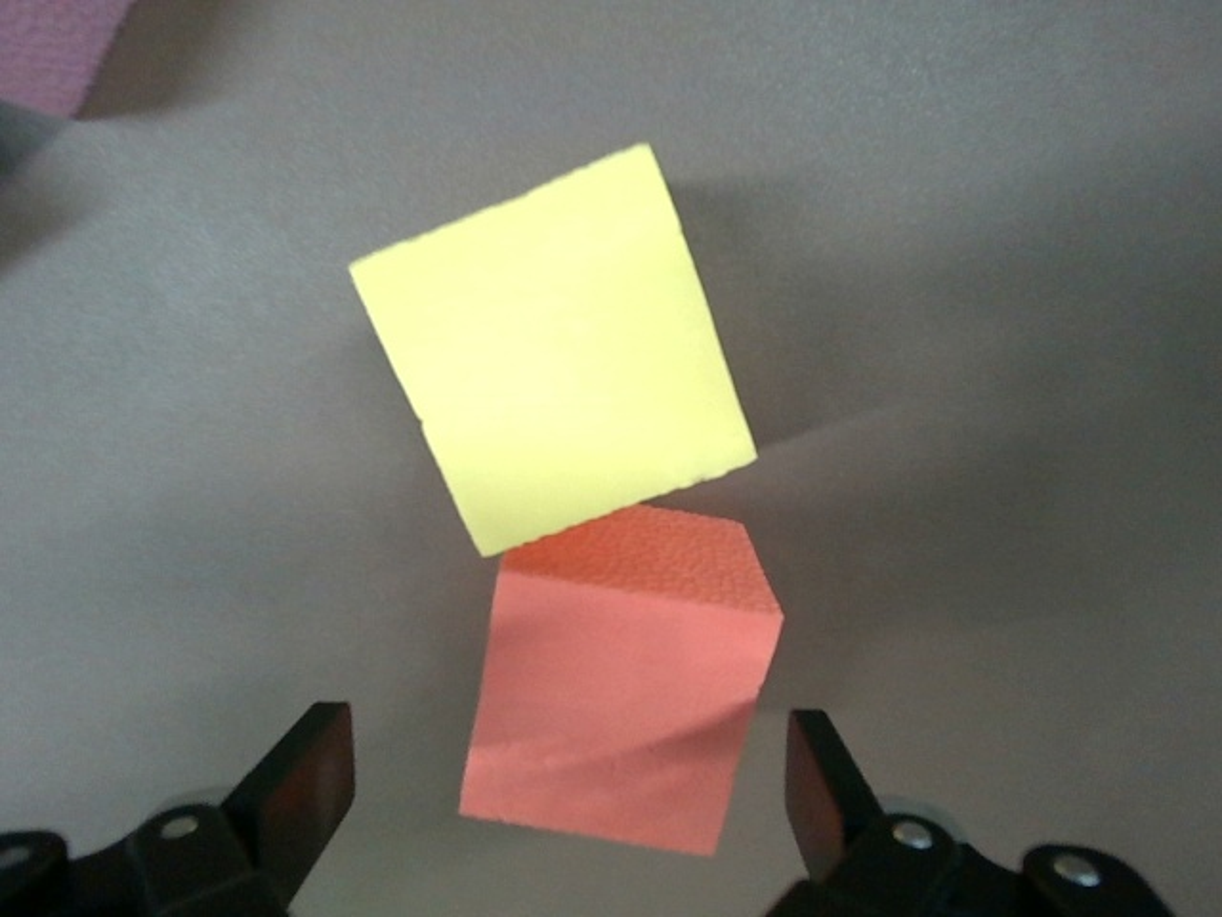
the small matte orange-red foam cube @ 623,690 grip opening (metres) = 0.057
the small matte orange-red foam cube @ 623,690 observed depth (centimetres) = 15.4
